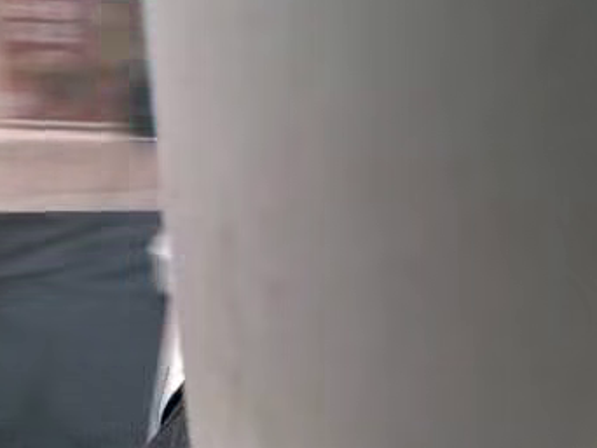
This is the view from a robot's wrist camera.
From this vantage point, how far off is the surface at (77, 400)? Measure in inches. Round it. 15
Depth to the surface at (367, 342), please. Measure in inches. Round it. 2
Farther one, the surface at (25, 426) or the surface at (41, 9)? surface at (41, 9)
Please verify whether the lens is less than 3 in from the surface at (461, 387). Reply YES or NO. YES
What's the straight distance from the surface at (77, 400) over to the surface at (41, 9)? Measure in inches. Round it. 29
From this vantage point, how far off is the surface at (292, 281)? Measure in inches. Round it. 2
